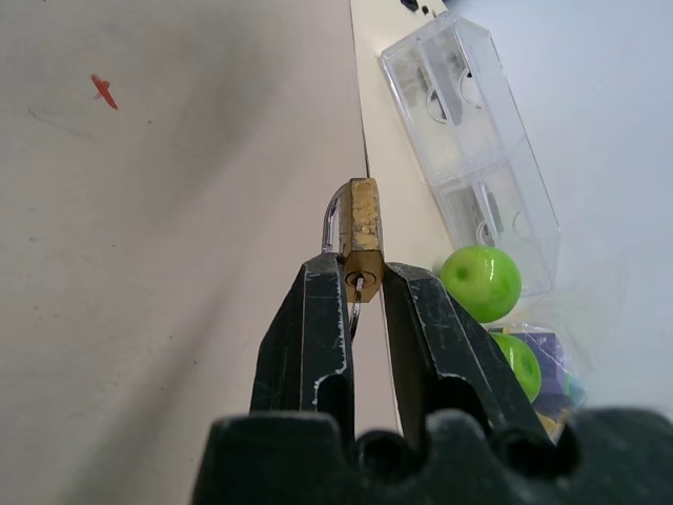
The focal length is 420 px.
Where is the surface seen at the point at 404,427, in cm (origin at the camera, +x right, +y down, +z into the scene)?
(1.3, 3.2, 7.5)

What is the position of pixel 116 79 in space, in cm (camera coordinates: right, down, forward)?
(-10.0, -8.0, 19.1)

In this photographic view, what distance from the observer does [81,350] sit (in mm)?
151

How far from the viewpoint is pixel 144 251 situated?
0.594ft

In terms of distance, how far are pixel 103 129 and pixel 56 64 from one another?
3.0 centimetres

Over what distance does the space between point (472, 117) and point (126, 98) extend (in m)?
0.354

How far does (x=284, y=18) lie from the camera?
323mm

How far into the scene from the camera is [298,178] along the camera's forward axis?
28.4 cm

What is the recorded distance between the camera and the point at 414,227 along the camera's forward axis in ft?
1.393

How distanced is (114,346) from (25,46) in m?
0.123

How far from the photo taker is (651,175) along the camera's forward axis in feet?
1.842

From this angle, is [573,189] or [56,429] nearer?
[56,429]

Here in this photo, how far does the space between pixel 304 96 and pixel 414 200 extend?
178 millimetres

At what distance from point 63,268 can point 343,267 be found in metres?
0.116

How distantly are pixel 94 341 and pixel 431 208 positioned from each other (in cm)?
39.1

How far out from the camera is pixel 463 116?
44.1 centimetres

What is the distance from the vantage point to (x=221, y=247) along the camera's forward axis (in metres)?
0.216

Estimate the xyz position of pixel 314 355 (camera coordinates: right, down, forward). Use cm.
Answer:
(-0.3, 1.6, 6.2)

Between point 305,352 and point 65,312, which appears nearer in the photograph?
point 305,352

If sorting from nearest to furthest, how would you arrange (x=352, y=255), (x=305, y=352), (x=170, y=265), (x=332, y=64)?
(x=305, y=352), (x=352, y=255), (x=170, y=265), (x=332, y=64)

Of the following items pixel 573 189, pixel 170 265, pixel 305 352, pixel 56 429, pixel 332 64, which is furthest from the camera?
pixel 573 189

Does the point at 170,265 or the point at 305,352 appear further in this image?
the point at 170,265

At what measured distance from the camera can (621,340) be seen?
0.534 meters
